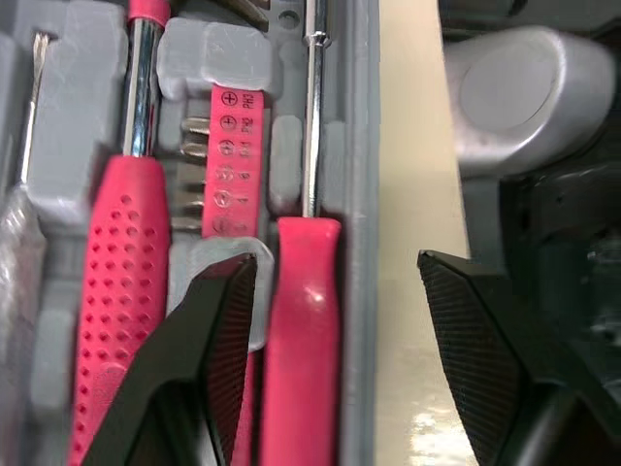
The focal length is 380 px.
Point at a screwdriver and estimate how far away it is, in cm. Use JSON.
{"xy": [126, 267], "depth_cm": 10.4}
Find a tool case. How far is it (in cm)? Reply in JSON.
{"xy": [76, 138], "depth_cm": 11.1}
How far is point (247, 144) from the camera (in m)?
0.12
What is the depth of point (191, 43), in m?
0.12
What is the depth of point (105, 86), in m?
0.11
